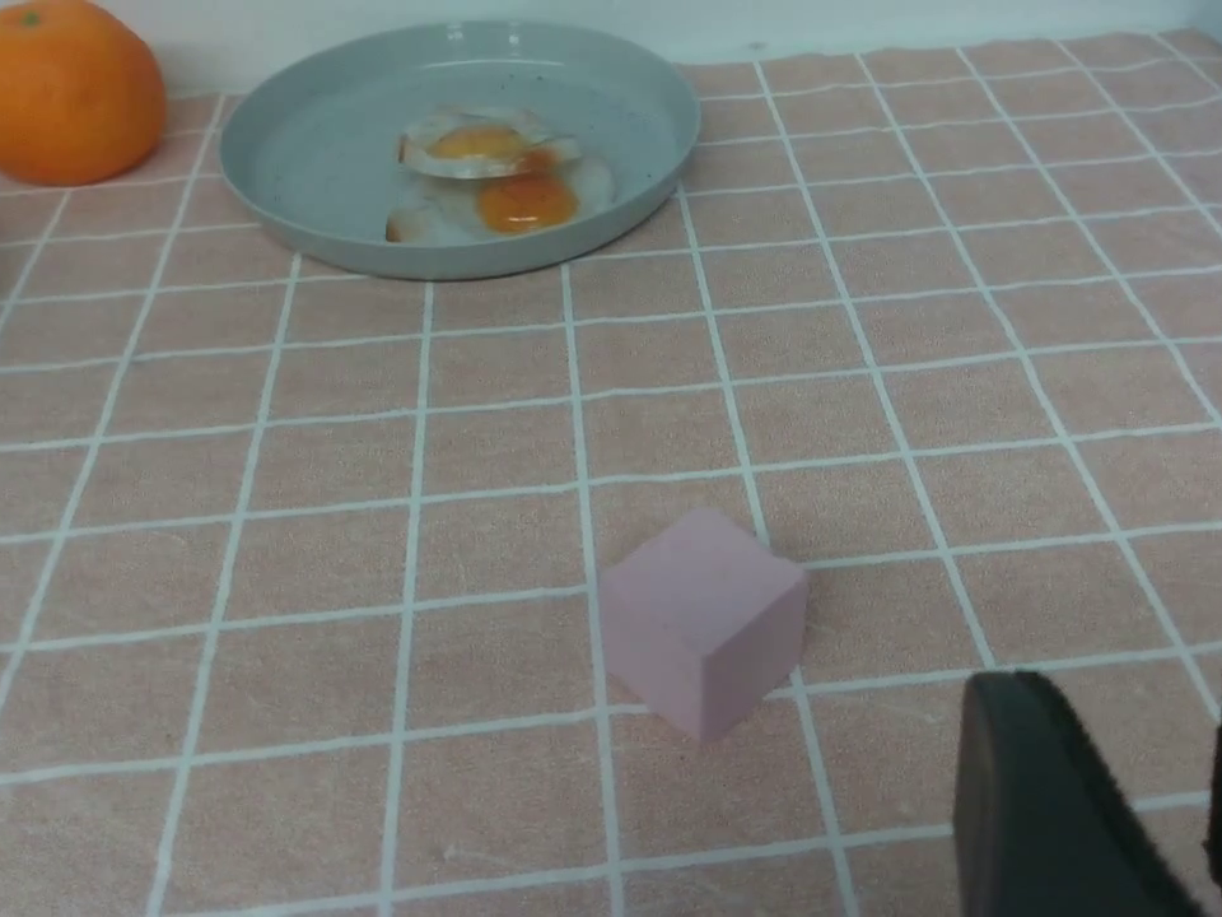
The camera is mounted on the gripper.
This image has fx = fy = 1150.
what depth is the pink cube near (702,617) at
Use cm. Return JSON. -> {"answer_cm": 25.2}
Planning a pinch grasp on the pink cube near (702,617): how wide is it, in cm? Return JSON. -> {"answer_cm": 4.8}
